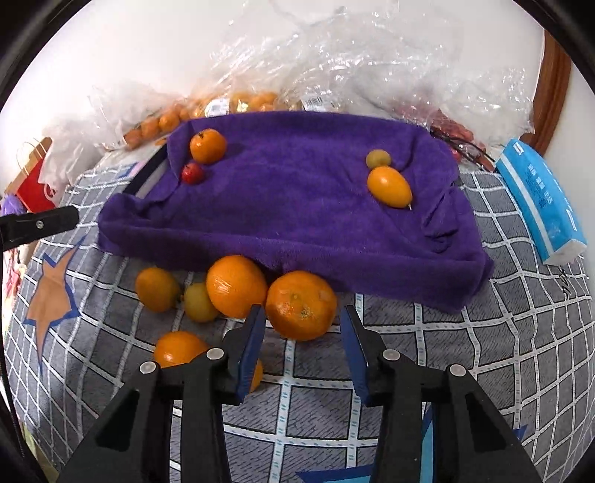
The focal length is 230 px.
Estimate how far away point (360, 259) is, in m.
0.128
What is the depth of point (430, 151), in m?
0.204
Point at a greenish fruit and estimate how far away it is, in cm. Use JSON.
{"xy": [378, 158], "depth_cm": 20.5}
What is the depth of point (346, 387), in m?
0.118
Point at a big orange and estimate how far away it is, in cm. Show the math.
Location: (301, 305)
Endpoints: (291, 339), (310, 273)
Span in pixels = sqrt((310 - 291)**2 + (339 - 273)**2) = 69 px
Actual span ~ 4.0 cm
Depth = focal length * actual span / span in pixels = 230 * 4.0 / 69 = 13.3 cm
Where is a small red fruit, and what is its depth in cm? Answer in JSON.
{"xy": [192, 172], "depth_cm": 21.0}
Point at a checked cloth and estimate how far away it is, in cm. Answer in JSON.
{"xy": [465, 356], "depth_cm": 11.3}
